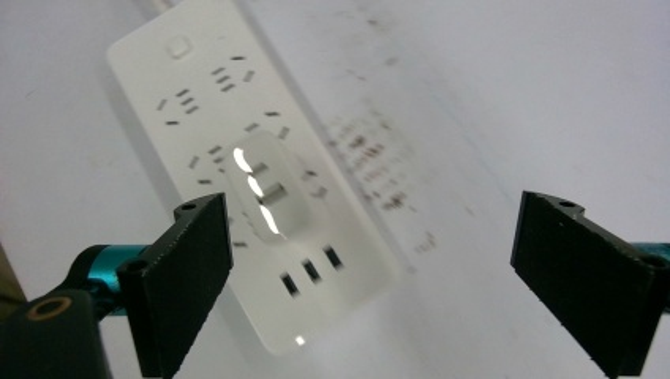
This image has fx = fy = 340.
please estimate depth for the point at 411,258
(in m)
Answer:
Close to 0.213 meters.
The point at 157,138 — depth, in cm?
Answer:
It's about 20.3 centimeters away.
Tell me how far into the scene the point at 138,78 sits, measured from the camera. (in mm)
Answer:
Approximately 209 millimeters.
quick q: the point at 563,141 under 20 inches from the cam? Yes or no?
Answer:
yes
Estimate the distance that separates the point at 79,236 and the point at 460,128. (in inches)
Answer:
It's about 10.3 inches.
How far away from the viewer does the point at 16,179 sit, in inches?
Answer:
That's 9.2 inches.
